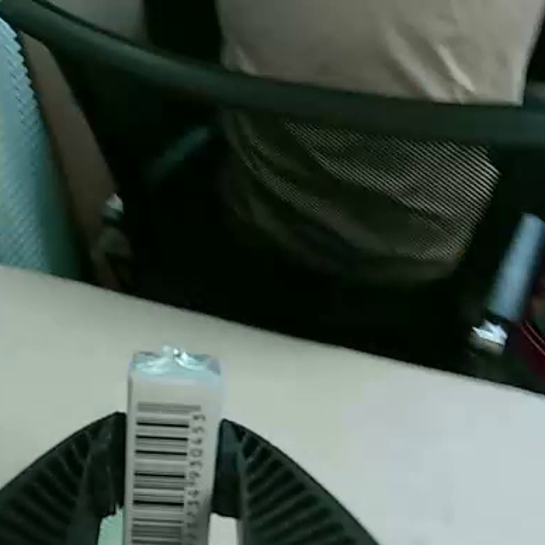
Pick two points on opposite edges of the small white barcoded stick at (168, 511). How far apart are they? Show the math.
Real size ≈ 1.7 cm
Endpoints: (125, 509), (209, 513)
Size in the image = √((209 - 125)² + (513 - 509)²) = 84 px
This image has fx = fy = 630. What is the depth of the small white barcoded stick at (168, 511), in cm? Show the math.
Distance = focal length · real size / size in the image = 630 · 1.7 / 84 = 12.8 cm
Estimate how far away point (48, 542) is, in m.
0.094
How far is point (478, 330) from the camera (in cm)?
67.9
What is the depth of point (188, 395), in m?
0.124
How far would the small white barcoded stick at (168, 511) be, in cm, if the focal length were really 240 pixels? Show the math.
Distance = focal length · real size / size in the image = 240 · 1.7 / 84 = 4.9 cm
